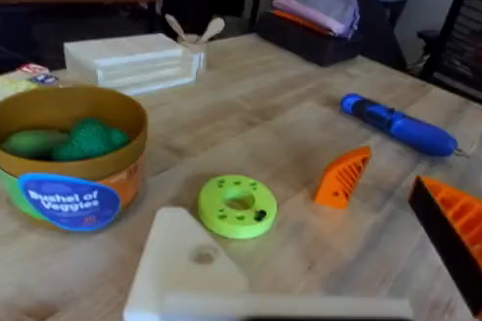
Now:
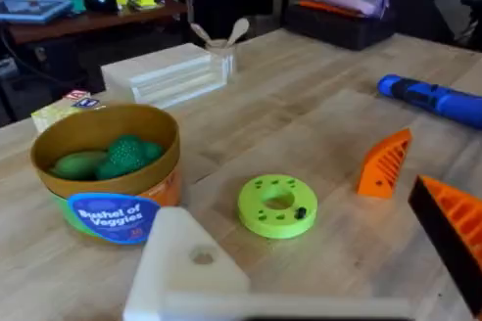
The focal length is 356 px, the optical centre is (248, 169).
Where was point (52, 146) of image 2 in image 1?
[5, 120]
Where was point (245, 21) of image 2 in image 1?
[221, 20]
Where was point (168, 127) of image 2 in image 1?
[136, 116]
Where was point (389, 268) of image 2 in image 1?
[338, 276]
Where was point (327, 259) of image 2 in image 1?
[282, 263]
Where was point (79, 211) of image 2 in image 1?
[30, 192]
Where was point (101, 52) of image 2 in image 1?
[58, 28]
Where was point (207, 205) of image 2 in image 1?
[165, 198]
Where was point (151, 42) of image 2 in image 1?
[113, 26]
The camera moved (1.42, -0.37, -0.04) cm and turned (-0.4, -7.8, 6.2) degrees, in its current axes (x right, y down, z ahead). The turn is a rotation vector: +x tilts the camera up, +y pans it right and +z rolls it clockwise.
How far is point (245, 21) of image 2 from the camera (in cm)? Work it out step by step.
Same point in image 1: (221, 20)
Lens distortion: small
With the camera's turn undone = (221, 20) rotated by (0.4, 7.8, -6.2) degrees = (253, 19)
Disparity in x = 253 − 245 = 8 px, too small to triangulate
Estimated depth ≈ 65.5 cm
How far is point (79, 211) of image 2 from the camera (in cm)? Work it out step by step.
Same point in image 1: (30, 192)
Lens distortion: small
With the camera's turn undone = (30, 192) rotated by (0.4, 7.8, -6.2) degrees = (95, 207)
Disparity in x = 95 − 79 = 16 px
Pixels from centre = 95 − 248 = -153 px
Depth = (focal length × move right − pixels from centre × move ahead) ÷ disparity = (356 × 1.42 − (-153) × (-0.04)) ÷ 16 = (505.52 − 6.12) ÷ 16 = 499.4 ÷ 16 = 31.2 cm
